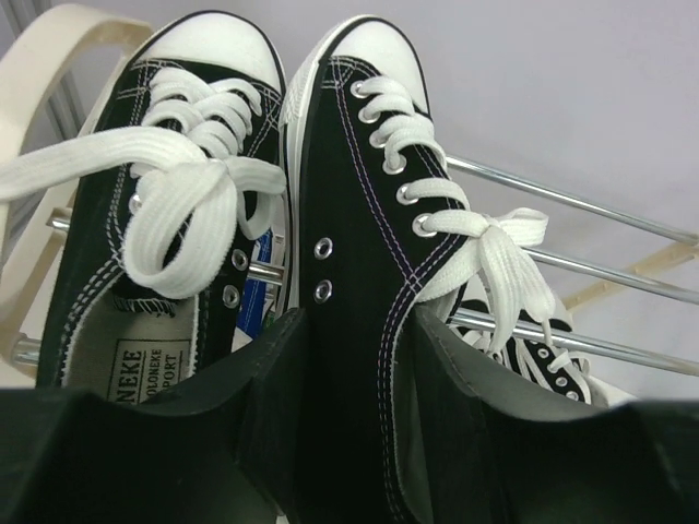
The black-and-white sneaker near column 154, row 284, left or right of the fingertips, and how much? No need to be exact.
Estimate: 5 cm left.
camera to the black-and-white sneaker near column 154, row 284 distance pls
No need to be exact.
About 10 cm from the camera.
